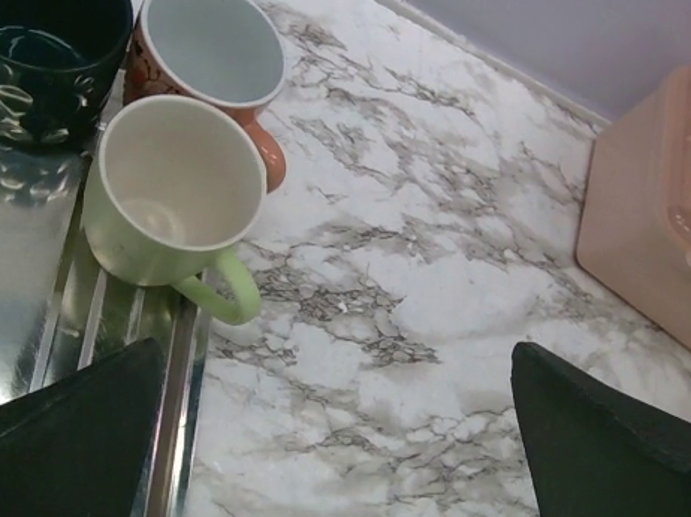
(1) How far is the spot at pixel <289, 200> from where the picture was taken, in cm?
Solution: 43.4 centimeters.
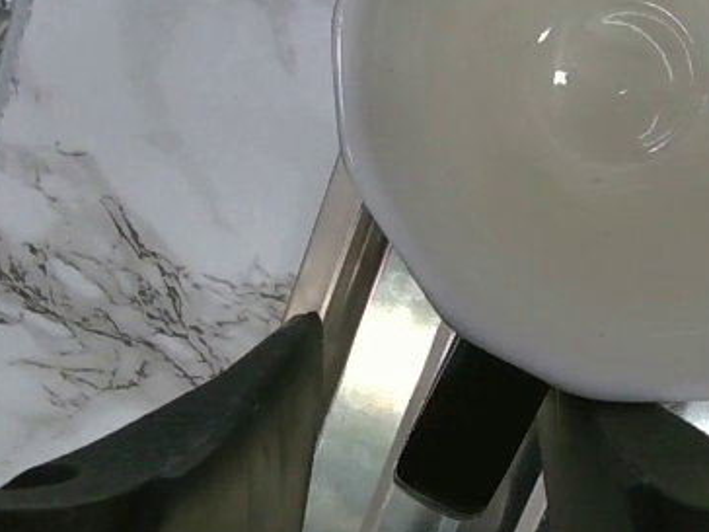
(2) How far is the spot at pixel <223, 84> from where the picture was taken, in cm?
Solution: 21.8 centimeters.
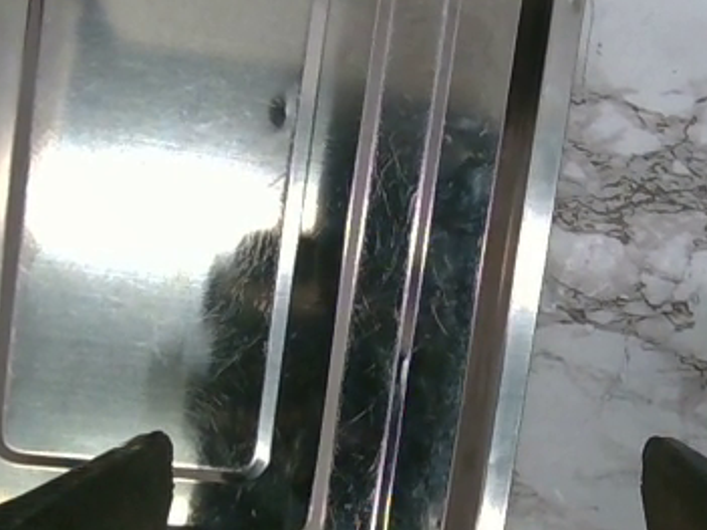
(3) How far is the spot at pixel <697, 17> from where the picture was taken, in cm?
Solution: 28.8 centimeters.
